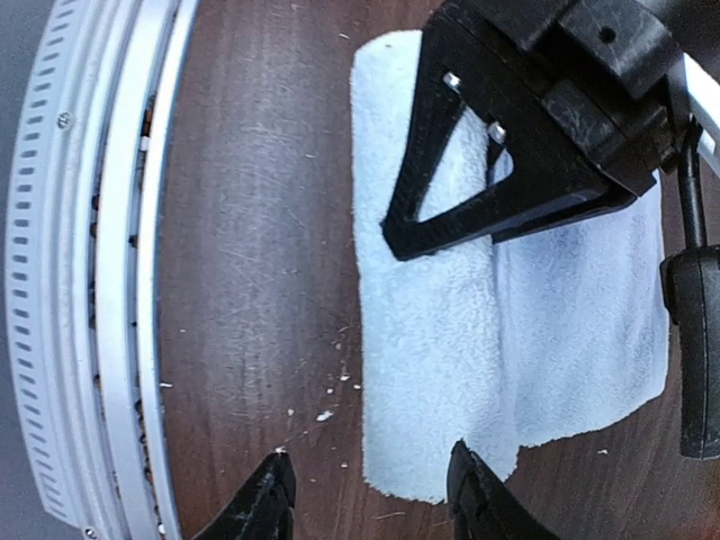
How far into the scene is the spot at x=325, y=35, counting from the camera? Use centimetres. about 16.4 cm
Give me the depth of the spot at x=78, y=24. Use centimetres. about 16.1 cm
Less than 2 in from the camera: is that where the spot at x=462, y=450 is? nope
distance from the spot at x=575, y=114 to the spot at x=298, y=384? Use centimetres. about 15.5 cm
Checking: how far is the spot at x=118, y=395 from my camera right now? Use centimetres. about 17.4 cm
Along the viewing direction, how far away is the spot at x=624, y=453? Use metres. about 0.170 m
